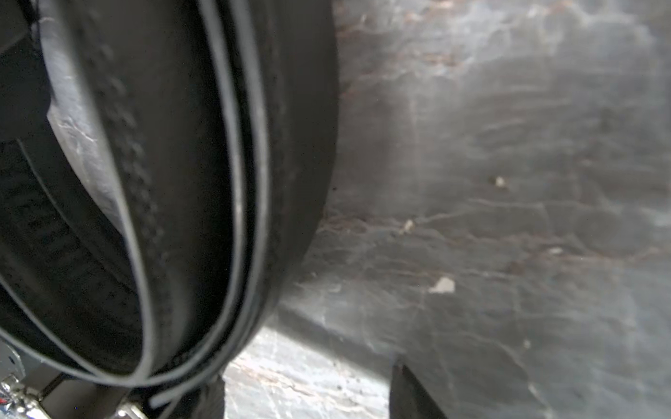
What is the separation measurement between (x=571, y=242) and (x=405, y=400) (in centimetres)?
5.1

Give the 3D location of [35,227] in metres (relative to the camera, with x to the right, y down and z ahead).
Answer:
(-0.107, 0.006, 0.108)

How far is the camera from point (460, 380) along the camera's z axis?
0.091 m

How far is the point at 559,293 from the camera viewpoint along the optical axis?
0.242 feet

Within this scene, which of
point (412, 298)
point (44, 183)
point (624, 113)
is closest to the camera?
point (624, 113)

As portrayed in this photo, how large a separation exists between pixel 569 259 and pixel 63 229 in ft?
0.511

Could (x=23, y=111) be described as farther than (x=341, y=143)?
Yes

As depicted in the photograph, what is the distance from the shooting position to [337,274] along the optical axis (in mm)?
92

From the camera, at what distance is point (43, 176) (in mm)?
113

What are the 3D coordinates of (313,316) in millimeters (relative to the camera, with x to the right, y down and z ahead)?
(-7, 31, 102)

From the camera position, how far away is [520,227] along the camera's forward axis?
0.071 meters

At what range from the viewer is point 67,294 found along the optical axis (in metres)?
0.107

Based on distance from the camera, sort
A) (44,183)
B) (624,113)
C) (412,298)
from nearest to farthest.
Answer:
(624,113)
(412,298)
(44,183)

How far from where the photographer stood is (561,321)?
0.076 metres

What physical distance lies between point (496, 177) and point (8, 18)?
136 millimetres

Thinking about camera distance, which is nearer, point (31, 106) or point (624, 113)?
point (624, 113)

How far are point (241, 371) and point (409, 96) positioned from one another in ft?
0.368

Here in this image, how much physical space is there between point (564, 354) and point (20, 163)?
17.5 centimetres

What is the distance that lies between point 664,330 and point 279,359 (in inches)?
3.94

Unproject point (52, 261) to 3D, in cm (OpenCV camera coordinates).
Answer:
(-10.0, 1.7, 10.8)

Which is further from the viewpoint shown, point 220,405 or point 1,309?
point 1,309

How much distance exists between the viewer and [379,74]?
0.069 meters

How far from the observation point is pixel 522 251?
73 mm
